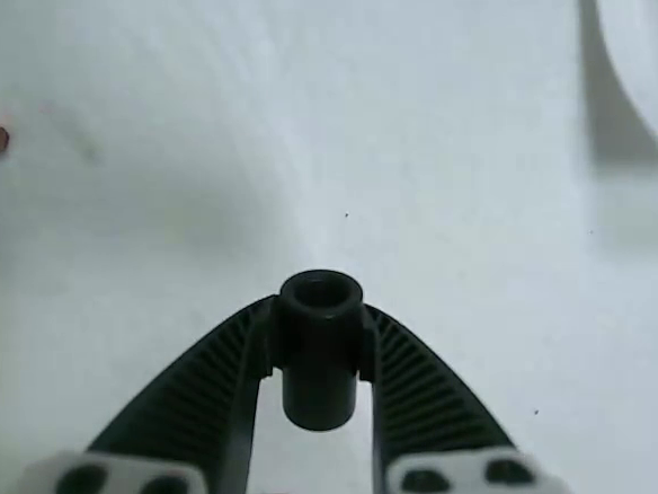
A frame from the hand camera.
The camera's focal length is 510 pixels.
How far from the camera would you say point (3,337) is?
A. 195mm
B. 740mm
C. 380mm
A. 195mm
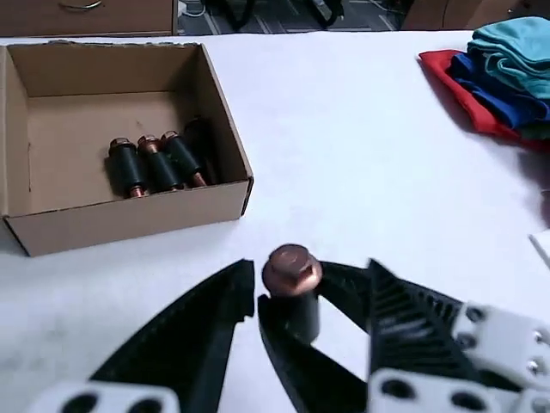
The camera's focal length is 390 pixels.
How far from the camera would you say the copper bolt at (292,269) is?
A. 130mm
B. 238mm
A. 130mm
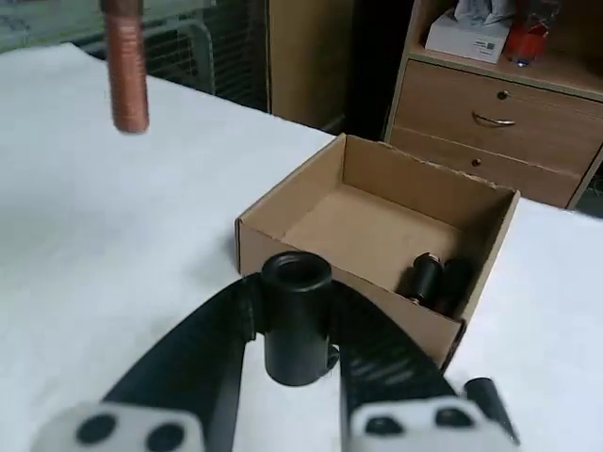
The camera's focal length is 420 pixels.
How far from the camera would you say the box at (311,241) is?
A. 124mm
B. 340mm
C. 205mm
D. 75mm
B. 340mm
